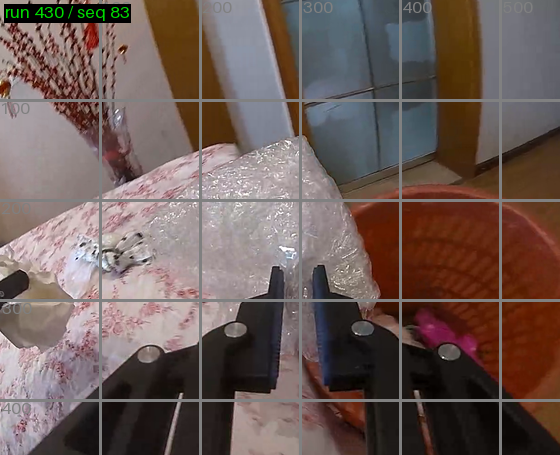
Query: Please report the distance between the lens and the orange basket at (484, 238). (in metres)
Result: 0.285 m
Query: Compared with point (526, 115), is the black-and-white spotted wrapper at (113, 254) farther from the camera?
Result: no
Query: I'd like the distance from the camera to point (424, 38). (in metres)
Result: 1.139 m
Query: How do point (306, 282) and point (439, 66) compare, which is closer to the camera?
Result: point (306, 282)
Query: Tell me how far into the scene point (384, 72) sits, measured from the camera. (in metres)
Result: 1.228 m
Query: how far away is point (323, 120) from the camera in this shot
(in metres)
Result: 1.327 m
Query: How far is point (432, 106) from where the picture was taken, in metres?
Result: 1.403 m
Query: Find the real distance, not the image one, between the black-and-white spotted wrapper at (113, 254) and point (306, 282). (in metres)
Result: 0.285 m
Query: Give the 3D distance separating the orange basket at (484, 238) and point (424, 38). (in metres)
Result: 1.445 m
